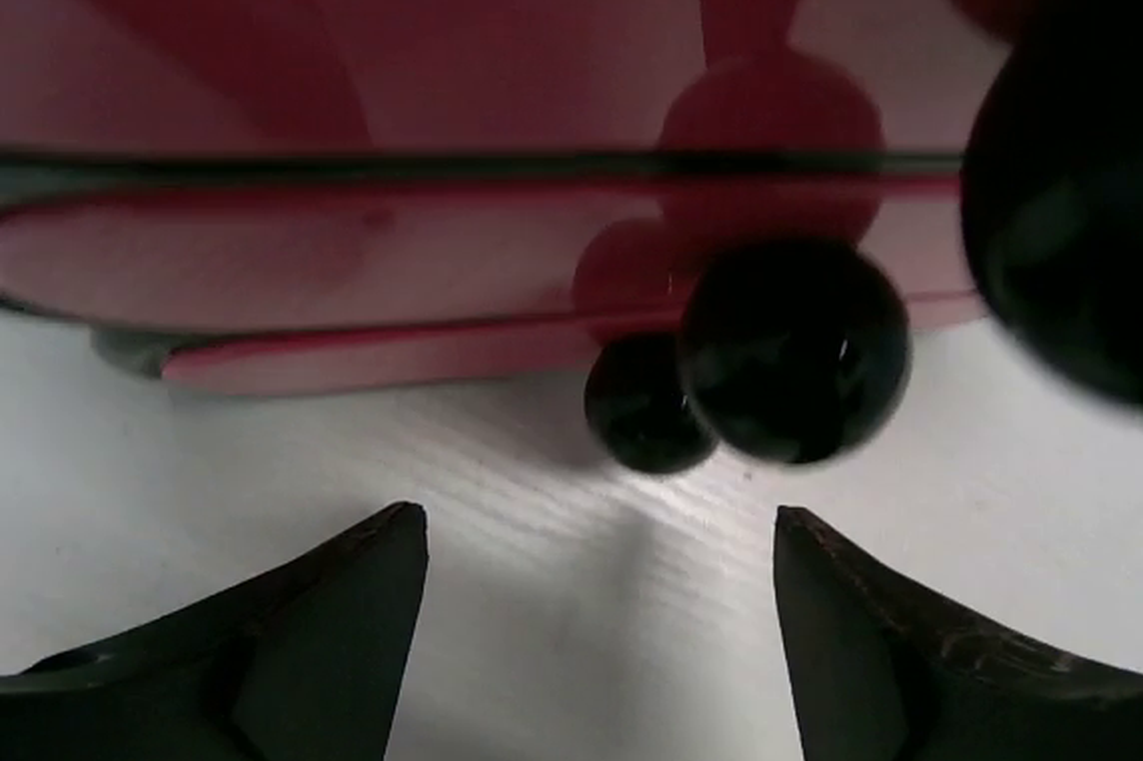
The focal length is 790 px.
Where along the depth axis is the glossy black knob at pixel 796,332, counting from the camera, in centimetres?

about 9.1 cm

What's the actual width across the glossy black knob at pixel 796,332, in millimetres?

about 28 mm

